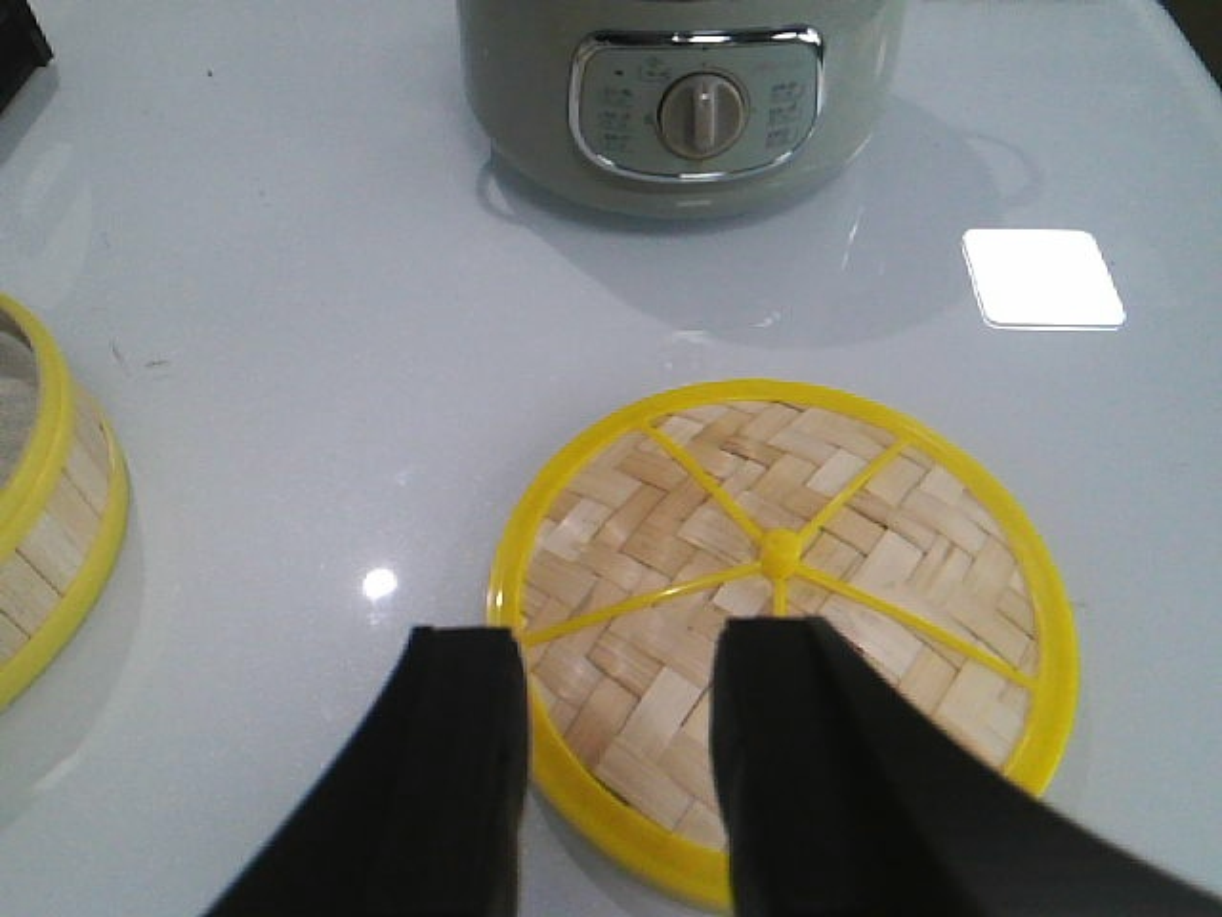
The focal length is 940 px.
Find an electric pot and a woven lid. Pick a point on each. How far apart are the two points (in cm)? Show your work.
Electric pot: at (638, 106), depth ≈ 44.1 cm
Woven lid: at (718, 501), depth ≈ 36.5 cm
Difference across the image ≈ 18.2 cm
Depth difference = 44.1 − 36.5 = 7.6 cm
Straight-line distance = √(difference across the image² + depth difference²) = √(18.2² + 7.6²) = 19.7 cm
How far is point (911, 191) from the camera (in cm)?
54.3
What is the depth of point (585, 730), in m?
0.32
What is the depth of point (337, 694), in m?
0.35
